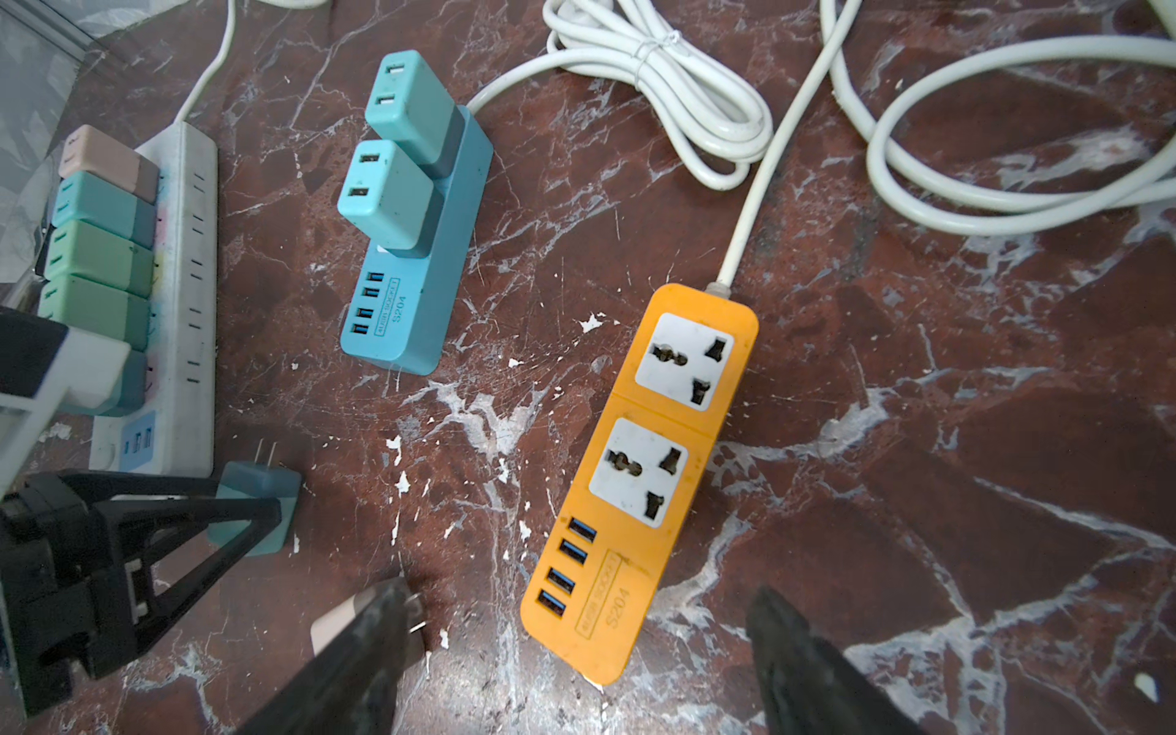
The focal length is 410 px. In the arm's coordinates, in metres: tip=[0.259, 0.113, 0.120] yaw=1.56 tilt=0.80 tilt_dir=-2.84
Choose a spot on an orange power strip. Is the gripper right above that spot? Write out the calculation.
Orange power strip: at (642, 484)
Where the gripper would land: (637, 561)
Gap right in the picture ≈ 0.003 m
Gap up in the picture ≈ 0.029 m
Picture right, in the arm's axes = (cos(yaw), sin(yaw)) = (cos(1.56), sin(1.56)) = (0.011, 1.000)
Picture up, in the arm's axes = (-sin(yaw), cos(yaw)) = (-1.000, 0.011)
Move = gap right × picture right + gap up × picture up = 0.003 × (0.011, 1.000) + 0.029 × (-1.000, 0.011) = (-0.029, 0.003) m
Goal = tip + move = (0.259, 0.113) + (-0.029, 0.003) = (0.230, 0.116) m
Length of the move = √((-0.029)² + 0.003²) = 0.029 m
Lined up (within 0.02 m)? 0.029 ≥ 0.02, so no
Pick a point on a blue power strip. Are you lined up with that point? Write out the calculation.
Blue power strip: at (425, 267)
Where the gripper would land: (637, 561)
Gap right in the picture ≈ -0.118 m
Gap up in the picture ≈ 0.144 m
Picture right, in the arm's axes = (cos(yaw), sin(yaw)) = (cos(1.56), sin(1.56)) = (0.011, 1.000)
Picture up, in the arm's axes = (-sin(yaw), cos(yaw)) = (-1.000, 0.011)
Move = gap right × picture right + gap up × picture up = -0.118 × (0.011, 1.000) + 0.144 × (-1.000, 0.011) = (-0.145, -0.116) m
Goal = tip + move = (0.259, 0.113) + (-0.145, -0.116) = (0.114, -0.003) m
Length of the move = √((-0.145)² + (-0.116)²) = 0.186 m
Lined up (within 0.02 m)? 0.186 ≥ 0.02, so no
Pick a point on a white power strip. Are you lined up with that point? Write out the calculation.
White power strip: at (191, 286)
Where the gripper would land: (637, 561)
Gap right in the picture ≈ -0.342 m
Gap up in the picture ≈ 0.169 m
Picture right, in the arm's axes = (cos(yaw), sin(yaw)) = (cos(1.56), sin(1.56)) = (0.011, 1.000)
Picture up, in the arm's axes = (-sin(yaw), cos(yaw)) = (-1.000, 0.011)
Move = gap right × picture right + gap up × picture up = -0.342 × (0.011, 1.000) + 0.169 × (-1.000, 0.011) = (-0.173, -0.340) m
Goal = tip + move = (0.259, 0.113) + (-0.173, -0.340) = (0.086, -0.227) m
Length of the move = √((-0.173)² + (-0.340)²) = 0.381 m
Lined up (within 0.02 m)? 0.381 ≥ 0.02, so no
